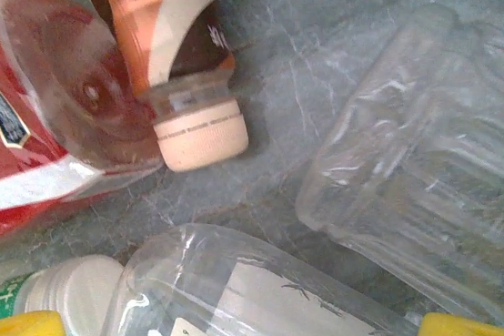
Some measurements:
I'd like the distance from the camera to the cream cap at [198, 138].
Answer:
11.9cm.
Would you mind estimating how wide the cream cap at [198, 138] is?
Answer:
1.8cm.
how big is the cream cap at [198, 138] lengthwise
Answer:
3.1cm.
